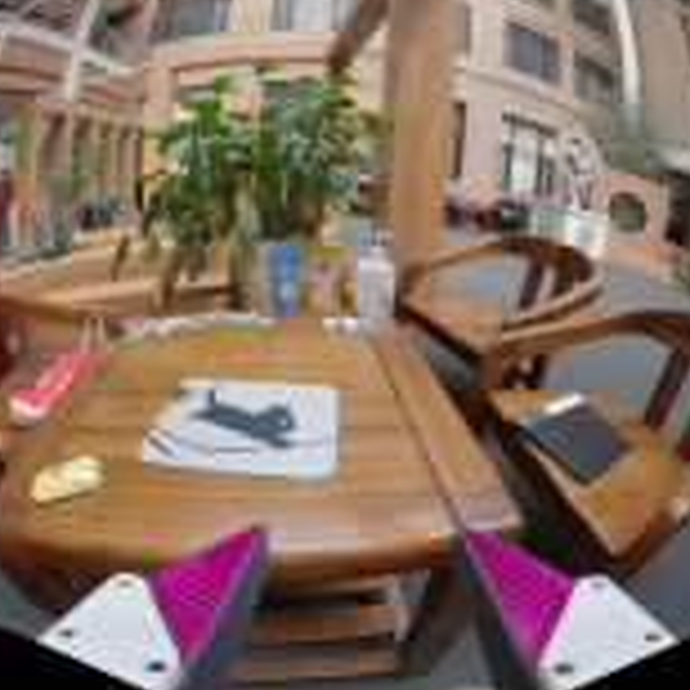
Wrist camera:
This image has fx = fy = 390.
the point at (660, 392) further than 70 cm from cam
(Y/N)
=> Y.
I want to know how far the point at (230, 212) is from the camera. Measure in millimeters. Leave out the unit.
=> 1145
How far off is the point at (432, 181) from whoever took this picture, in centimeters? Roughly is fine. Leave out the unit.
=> 182
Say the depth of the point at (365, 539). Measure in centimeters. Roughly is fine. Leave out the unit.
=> 35
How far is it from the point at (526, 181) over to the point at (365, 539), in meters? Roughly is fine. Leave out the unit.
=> 8.48
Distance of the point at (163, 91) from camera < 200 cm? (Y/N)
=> N.
